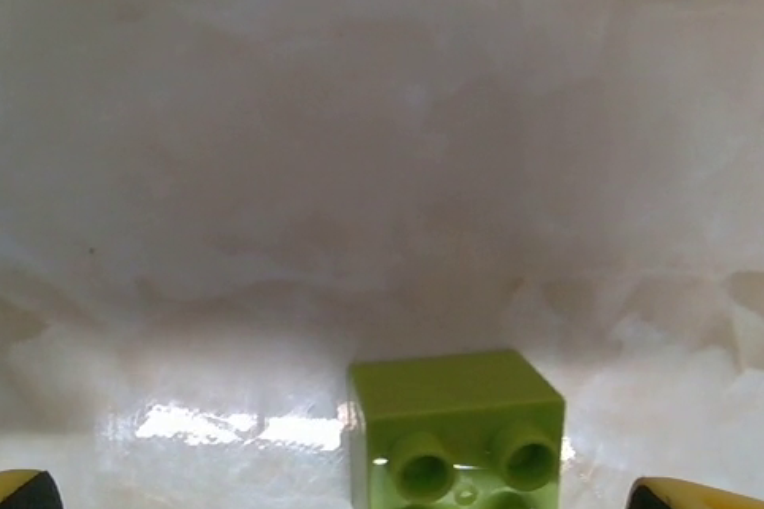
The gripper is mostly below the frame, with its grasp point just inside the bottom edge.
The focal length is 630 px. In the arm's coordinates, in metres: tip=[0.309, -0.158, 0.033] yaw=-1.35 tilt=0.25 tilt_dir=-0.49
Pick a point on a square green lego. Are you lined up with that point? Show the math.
Square green lego: at (452, 432)
Where the gripper would land: (321, 435)
Gap right in the image ≈ 0.017 m
Gap up in the image ≈ 0.012 m
Image right, in the arm's axes = (cos(yaw), sin(yaw)) = (cos(-1.35), sin(-1.35)) = (0.219, -0.976)
Image up, in the arm's axes = (-sin(yaw), cos(yaw)) = (0.976, 0.219)
Move = gap right × image right + gap up × image up = 0.017 × (0.219, -0.976) + 0.012 × (0.976, 0.219) = (0.015, -0.014) m
New position = tip + move = (0.309, -0.158) + (0.015, -0.014) = (0.324, -0.172) m
Length of the move = √(0.015² + (-0.014)²) = 0.021 m
Lined up (within 0.02 m)? 0.021 ≥ 0.02, so no
